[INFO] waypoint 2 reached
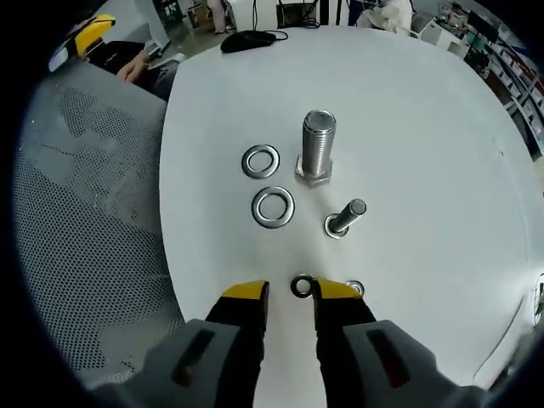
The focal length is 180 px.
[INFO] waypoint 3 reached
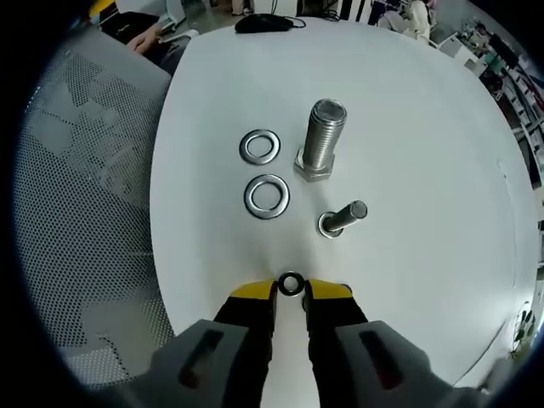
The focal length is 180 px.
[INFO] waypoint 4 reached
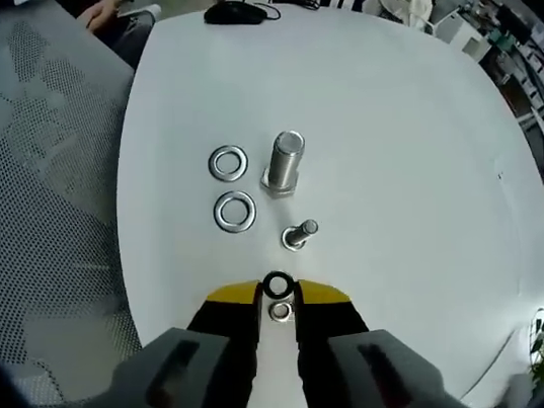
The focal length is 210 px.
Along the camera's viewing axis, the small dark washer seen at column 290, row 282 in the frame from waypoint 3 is 12.4 centimeters out.
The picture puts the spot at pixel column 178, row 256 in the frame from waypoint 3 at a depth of 12.9 centimeters.
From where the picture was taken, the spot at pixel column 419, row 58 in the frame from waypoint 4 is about 30.3 centimeters away.
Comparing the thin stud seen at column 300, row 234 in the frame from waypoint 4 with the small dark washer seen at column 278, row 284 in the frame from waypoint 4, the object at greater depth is the small dark washer.
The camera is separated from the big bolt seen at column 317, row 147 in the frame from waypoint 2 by 10.4 centimeters.
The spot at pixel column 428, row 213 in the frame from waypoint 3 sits 13.5 centimeters from the camera.
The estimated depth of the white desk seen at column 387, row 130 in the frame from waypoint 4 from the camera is 22.2 centimeters.
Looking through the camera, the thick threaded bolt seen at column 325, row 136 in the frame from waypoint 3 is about 9.2 centimeters away.
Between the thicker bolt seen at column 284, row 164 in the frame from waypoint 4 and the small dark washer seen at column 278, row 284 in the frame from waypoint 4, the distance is 9.6 centimeters.
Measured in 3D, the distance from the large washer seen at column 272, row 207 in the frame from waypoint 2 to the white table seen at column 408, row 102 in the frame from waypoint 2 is 23.6 centimeters.
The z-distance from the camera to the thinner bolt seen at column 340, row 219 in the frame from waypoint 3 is 9.4 centimeters.
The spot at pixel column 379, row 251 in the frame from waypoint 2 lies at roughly 13.0 centimeters from the camera.
